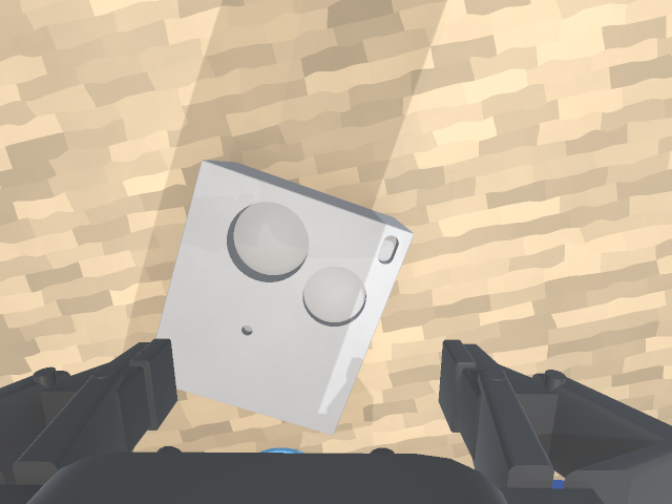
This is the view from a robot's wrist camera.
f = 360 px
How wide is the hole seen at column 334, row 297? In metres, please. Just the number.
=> 0.04
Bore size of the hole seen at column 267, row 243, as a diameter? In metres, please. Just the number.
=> 0.05
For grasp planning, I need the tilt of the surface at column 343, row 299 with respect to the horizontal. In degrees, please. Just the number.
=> 0
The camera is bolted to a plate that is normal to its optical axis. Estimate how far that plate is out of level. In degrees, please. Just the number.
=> 13
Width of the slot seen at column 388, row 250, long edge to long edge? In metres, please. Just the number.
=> 0.01
